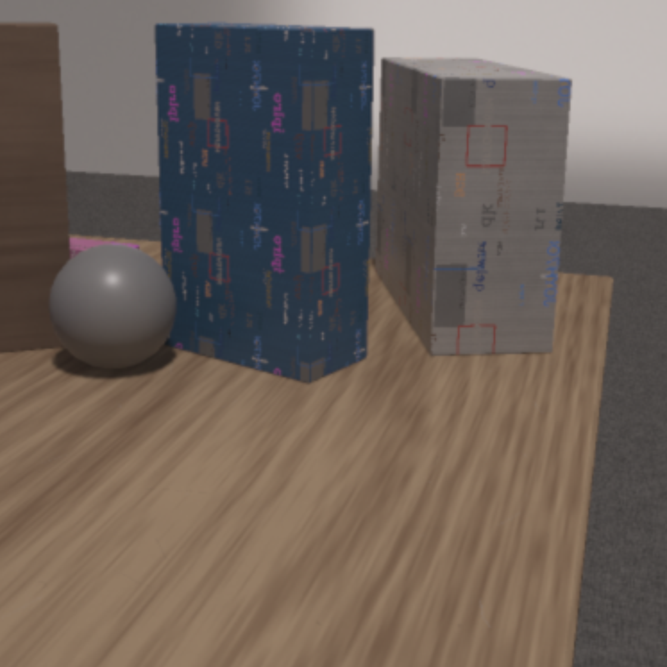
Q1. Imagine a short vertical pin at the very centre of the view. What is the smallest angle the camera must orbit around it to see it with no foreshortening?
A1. approx. 17 deg

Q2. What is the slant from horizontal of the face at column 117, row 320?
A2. approx. 87 deg

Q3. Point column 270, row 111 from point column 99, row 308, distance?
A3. approx. 112 millimeters

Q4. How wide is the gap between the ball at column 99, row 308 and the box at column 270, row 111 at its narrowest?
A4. approx. 7 millimeters

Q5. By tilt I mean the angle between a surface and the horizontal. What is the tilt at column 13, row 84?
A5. approx. 90 deg

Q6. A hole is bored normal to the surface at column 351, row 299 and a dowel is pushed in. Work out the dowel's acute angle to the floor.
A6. approx. 0 deg

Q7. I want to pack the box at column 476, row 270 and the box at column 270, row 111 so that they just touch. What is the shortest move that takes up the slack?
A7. approx. 31 millimeters

